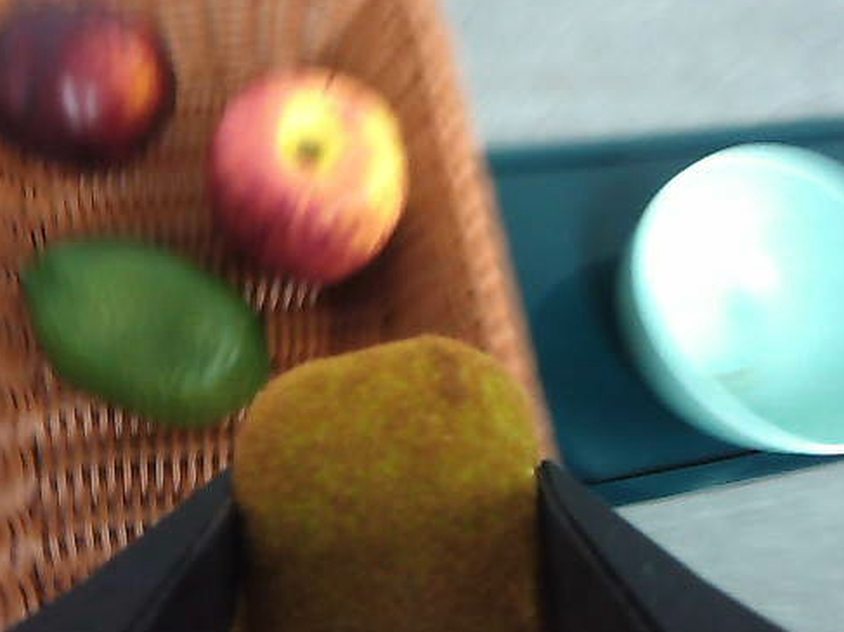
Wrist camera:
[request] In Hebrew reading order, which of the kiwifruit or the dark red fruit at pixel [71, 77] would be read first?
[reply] the kiwifruit
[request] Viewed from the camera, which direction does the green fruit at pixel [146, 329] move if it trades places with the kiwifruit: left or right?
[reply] right
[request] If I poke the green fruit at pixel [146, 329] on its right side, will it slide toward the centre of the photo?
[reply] no
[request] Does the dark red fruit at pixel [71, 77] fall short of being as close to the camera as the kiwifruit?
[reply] yes
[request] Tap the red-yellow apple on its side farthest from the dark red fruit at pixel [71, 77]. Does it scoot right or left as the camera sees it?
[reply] left
